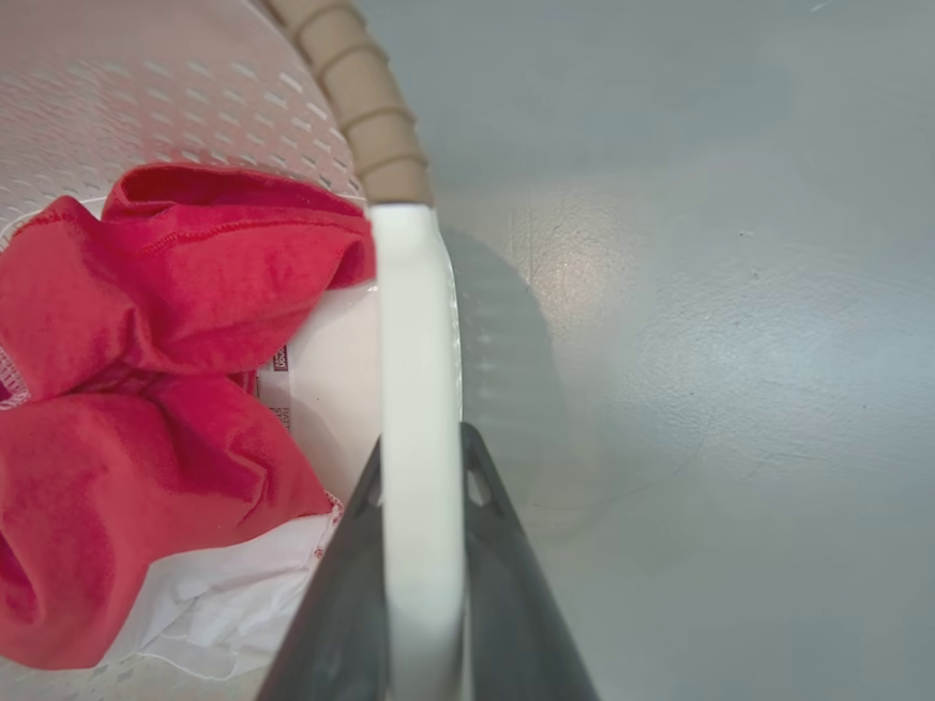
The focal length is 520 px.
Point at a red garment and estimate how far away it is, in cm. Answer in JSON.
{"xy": [58, 426], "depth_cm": 15.9}
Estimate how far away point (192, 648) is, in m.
0.193
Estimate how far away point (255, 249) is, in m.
0.182
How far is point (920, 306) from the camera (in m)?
0.171
